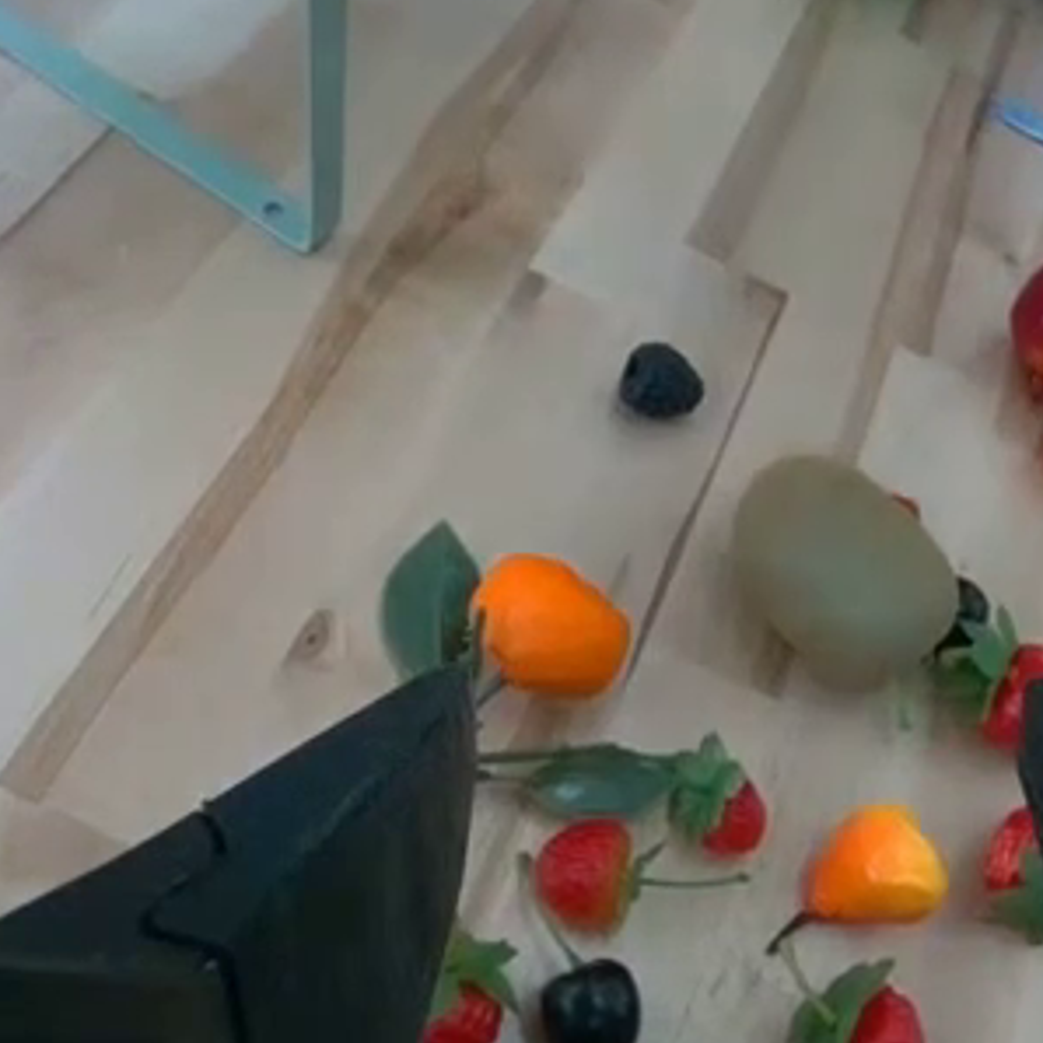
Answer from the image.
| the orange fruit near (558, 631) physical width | 1.7 in |
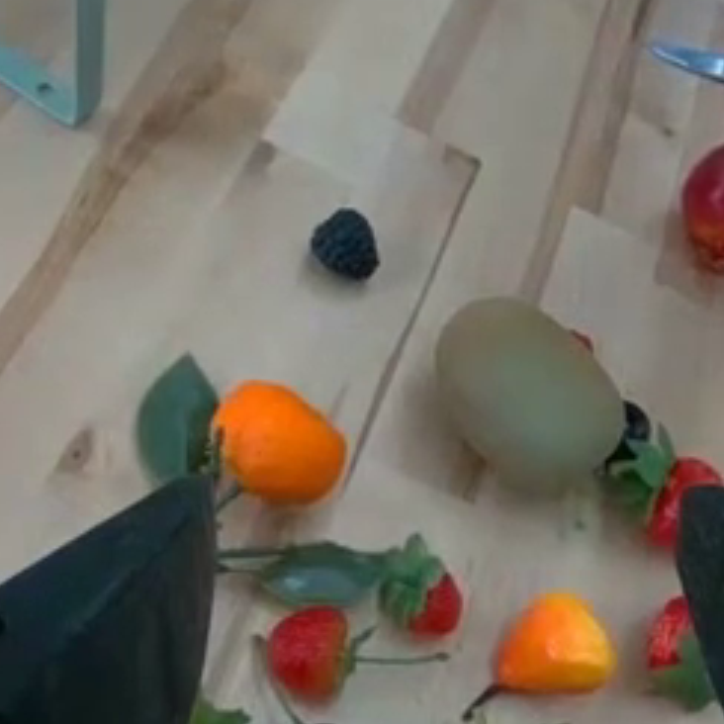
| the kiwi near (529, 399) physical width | 2.8 in |
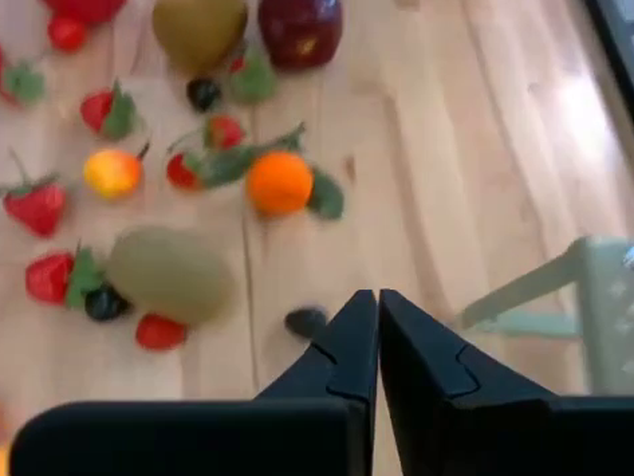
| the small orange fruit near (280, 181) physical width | 1.7 in |
